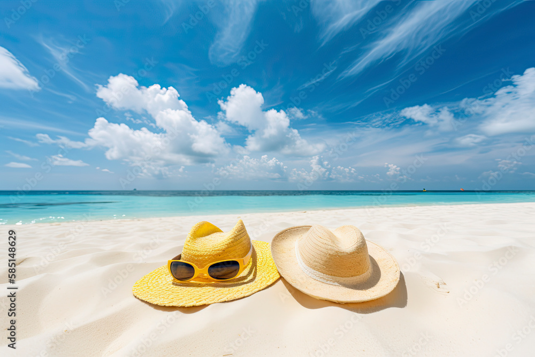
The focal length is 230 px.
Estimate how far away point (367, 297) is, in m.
0.449
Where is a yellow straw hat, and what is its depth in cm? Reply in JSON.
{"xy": [205, 255], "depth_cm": 53.9}
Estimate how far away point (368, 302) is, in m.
0.458
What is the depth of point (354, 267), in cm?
48.8
